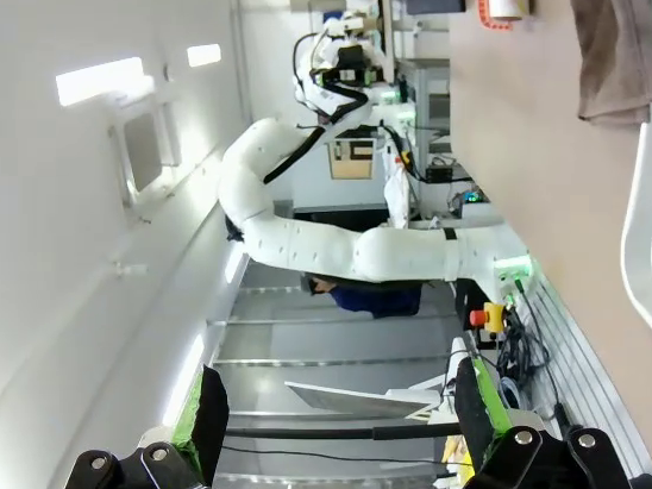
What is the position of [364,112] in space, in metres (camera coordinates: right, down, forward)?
(0.094, -0.319, 1.018)

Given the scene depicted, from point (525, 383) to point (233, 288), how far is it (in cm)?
390.9

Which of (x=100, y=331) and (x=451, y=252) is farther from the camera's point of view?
(x=100, y=331)

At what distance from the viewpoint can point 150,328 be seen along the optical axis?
112.10 inches

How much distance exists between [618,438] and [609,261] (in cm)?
35.3

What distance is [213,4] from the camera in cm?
411.9

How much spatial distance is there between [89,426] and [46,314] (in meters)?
0.70

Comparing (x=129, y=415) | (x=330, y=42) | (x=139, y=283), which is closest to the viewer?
(x=330, y=42)

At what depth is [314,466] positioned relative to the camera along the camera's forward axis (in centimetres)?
307.3

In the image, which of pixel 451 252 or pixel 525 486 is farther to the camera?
pixel 451 252

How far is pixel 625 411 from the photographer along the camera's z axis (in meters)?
0.51

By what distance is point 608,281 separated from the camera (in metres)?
0.38

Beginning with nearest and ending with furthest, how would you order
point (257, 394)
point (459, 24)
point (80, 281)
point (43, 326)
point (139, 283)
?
point (459, 24)
point (43, 326)
point (80, 281)
point (139, 283)
point (257, 394)

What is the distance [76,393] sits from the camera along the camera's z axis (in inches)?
77.98

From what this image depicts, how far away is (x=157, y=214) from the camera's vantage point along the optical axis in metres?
3.05

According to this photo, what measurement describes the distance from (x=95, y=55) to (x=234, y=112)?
263.2 centimetres

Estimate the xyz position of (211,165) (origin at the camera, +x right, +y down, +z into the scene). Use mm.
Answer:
(-1125, -769, 4121)

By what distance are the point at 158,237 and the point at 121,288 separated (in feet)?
2.02

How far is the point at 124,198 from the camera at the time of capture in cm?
261.1

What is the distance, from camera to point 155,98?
300.1cm

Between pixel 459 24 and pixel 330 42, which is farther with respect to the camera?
pixel 330 42

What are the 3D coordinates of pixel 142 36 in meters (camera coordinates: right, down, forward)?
(-1.351, -1.533, 2.752)

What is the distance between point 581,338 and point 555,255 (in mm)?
263
